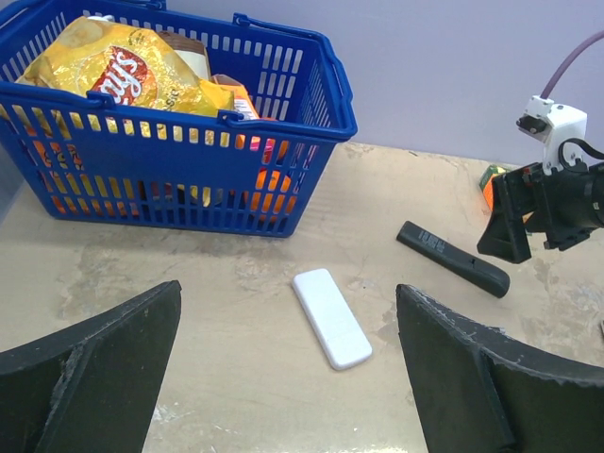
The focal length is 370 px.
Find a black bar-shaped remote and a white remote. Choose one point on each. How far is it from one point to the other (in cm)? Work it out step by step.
Black bar-shaped remote: pixel (470, 268), depth ≈ 56.1 cm
White remote: pixel (344, 343), depth ≈ 43.2 cm
Difference across the image ≈ 21.8 cm
Depth difference = 56.1 - 43.2 = 12.9 cm
Total distance = sqrt(difference across the image^2 + depth difference^2) = sqrt(21.8^2 + 12.9^2) = 25.3 cm
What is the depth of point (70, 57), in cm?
38.9
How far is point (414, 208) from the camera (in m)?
0.661
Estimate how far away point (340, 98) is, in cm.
45.3
